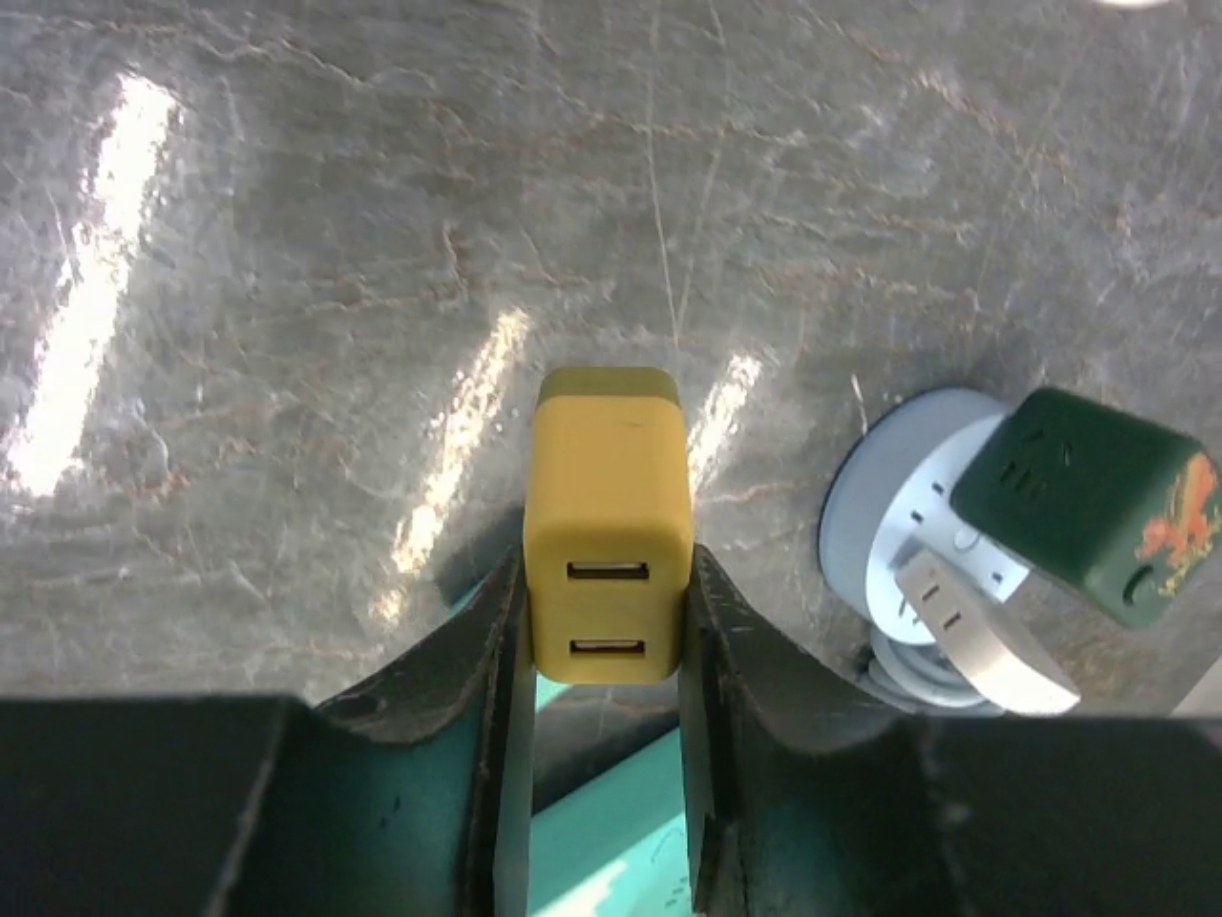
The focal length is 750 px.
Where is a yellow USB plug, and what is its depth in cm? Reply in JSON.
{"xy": [608, 501], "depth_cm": 11.9}
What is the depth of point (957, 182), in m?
0.250
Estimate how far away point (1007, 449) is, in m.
0.259
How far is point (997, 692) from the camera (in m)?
0.235
